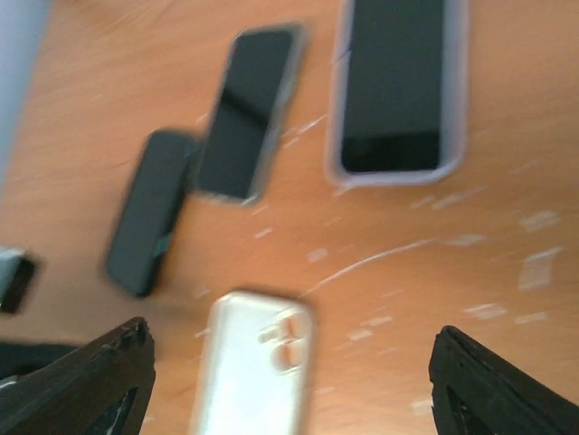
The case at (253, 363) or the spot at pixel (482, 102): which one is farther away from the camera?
case at (253, 363)
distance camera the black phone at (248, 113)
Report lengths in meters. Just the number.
0.283
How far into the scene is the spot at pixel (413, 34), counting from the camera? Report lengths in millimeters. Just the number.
221
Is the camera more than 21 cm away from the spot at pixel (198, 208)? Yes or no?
yes
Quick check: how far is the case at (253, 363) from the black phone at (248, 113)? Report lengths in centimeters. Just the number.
18.7
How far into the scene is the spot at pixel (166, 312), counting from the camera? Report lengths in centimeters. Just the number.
29.4
